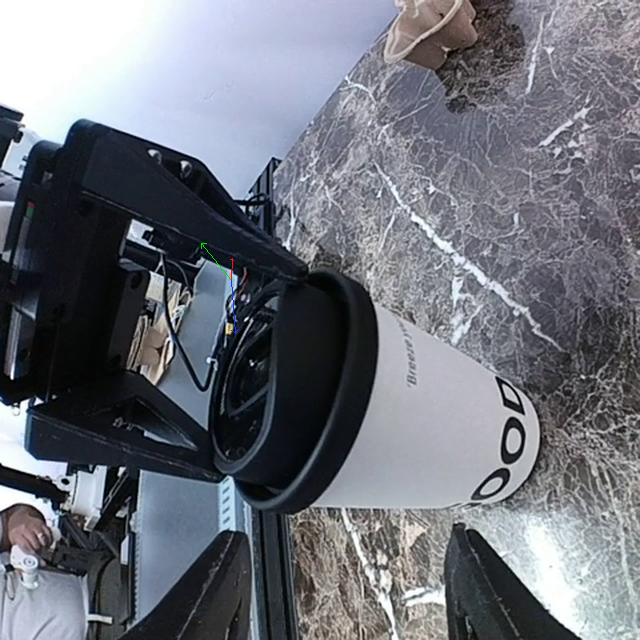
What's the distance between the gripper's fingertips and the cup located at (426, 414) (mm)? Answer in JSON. {"answer_mm": 55}
